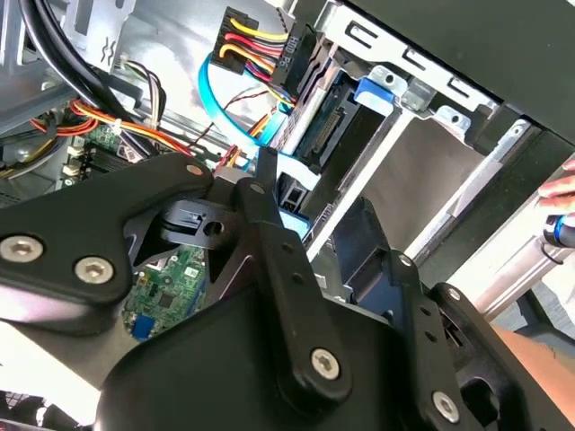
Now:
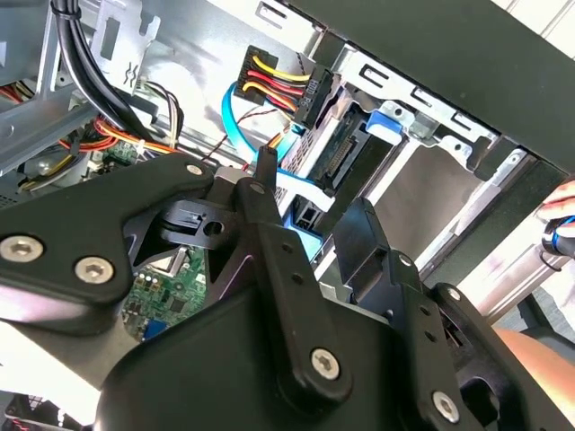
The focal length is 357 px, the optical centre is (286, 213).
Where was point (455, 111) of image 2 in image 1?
[451, 76]
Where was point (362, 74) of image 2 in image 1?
[348, 32]
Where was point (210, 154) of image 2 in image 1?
[197, 141]
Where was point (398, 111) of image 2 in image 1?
[389, 78]
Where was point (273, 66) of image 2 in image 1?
[253, 29]
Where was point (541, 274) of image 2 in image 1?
[542, 267]
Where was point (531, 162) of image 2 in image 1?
[535, 134]
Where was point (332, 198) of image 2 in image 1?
[319, 176]
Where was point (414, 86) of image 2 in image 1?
[406, 46]
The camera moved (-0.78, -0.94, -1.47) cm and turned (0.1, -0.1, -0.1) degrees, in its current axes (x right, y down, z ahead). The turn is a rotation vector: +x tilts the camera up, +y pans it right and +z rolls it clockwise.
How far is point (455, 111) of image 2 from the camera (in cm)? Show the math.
Match in image 1: (451, 76)
Lens distortion: small
Without the rotation = (451, 76) rotated by (-0.1, 0.1, 0.1) degrees = (452, 77)
Parallax in y = 77 - 111 = -34 px
Pixels from centre = 77 - 213 = -136 px
Depth = (focal length · move down - pixels from centre · move ahead) / parallax = (357 · (-0.94) - (-136) · (-1.47)) / (-34) = (-335.58 - 199.92) / (-34) = -535.5 / (-34) = 15.8 cm
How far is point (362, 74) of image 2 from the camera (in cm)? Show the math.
Match in image 1: (348, 32)
Lens distortion: small
Without the rotation = (348, 32) rotated by (-0.1, 0.1, 0.1) degrees = (349, 33)
Parallax in y = 33 - 74 = -41 px
Pixels from centre = 33 - 213 = -180 px
Depth = (focal length · move down - pixels from centre · move ahead) / parallax = (357 · (-0.94) - (-180) · (-1.47)) / (-41) = (-335.58 - 264.6) / (-41) = -600.18 / (-41) = 14.6 cm
